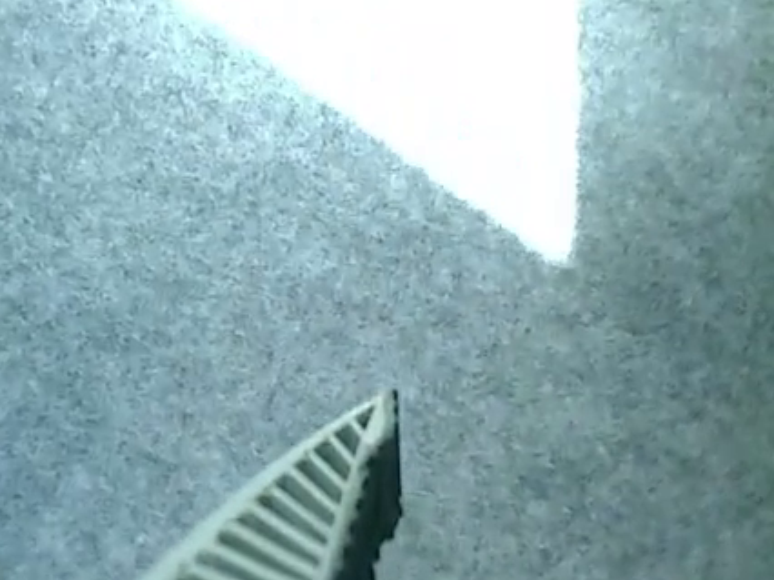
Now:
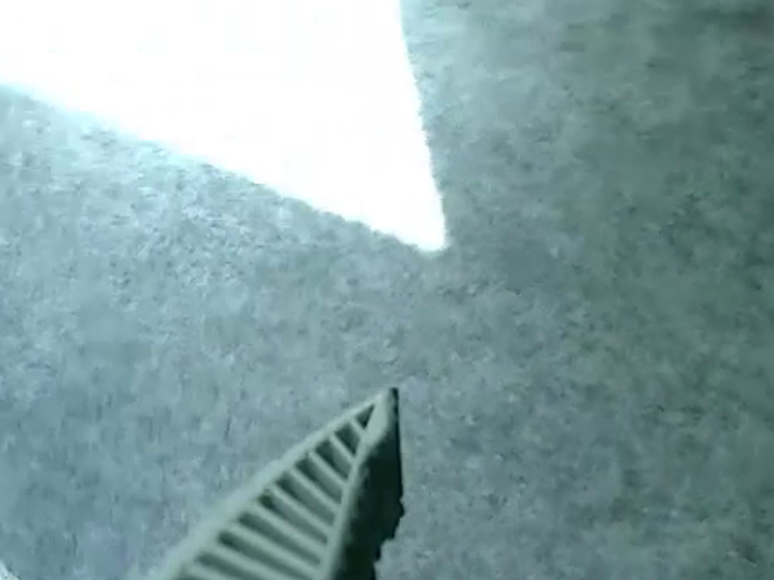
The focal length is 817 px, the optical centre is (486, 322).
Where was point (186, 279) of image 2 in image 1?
[269, 225]
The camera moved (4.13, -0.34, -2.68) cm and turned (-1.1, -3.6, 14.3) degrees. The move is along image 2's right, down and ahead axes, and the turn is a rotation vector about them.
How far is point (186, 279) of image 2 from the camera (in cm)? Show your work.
Same point in image 1: (269, 225)
Lens distortion: small
Corrected for the turn = (269, 225) rotated by (1.1, 3.6, -14.3) degrees = (303, 260)
Parallax in x = 303 - 186 = 117 px
Pixels from centre = 303 - 486 = -183 px
Depth = (focal length · move right - pixels from centre · move ahead) / parallax = (817 · 4.13 - (-183) · (-2.68)) / 117 = (3374.21 - 490.44) / 117 = 2883.77 / 117 = 24.6 cm
